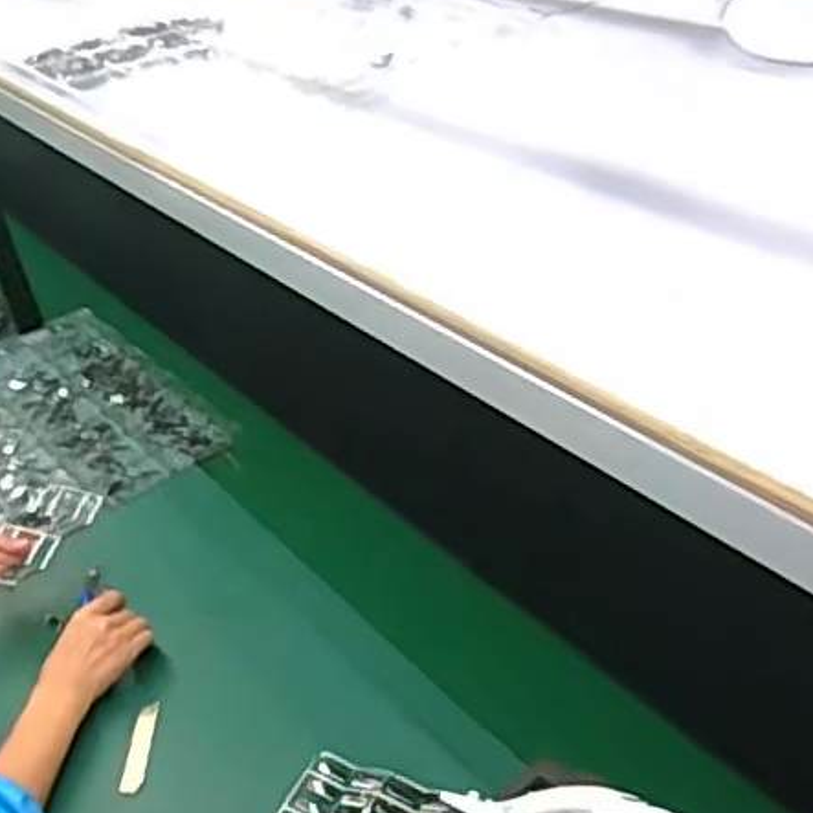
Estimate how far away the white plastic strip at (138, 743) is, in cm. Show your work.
Edges: (151, 704), (128, 796)
Actual size ≈ 9.1 cm
Size in pixels = √((151 - 128)² + (796 - 704)²) = 95 px
Focal length ≈ 1020 px
Depth = focal length × actual size / size in pixels = 1020 × 9.1 / 95 = 97.7 cm
